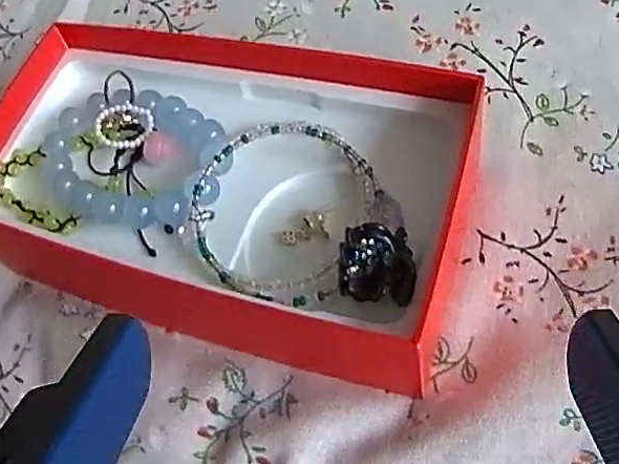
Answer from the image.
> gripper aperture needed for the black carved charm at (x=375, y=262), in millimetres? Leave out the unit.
21
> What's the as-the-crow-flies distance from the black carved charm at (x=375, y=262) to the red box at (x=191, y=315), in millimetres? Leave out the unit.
65
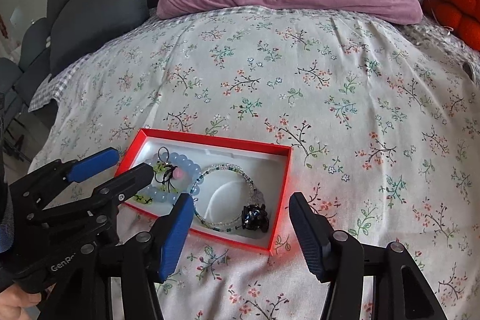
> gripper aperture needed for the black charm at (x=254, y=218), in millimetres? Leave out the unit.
20
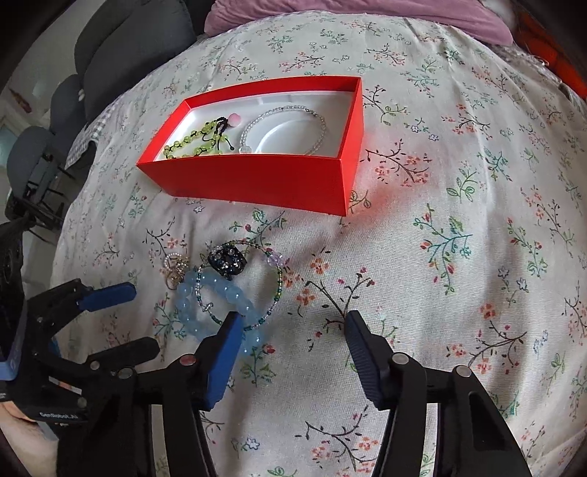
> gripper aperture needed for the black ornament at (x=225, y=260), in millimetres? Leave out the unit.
21
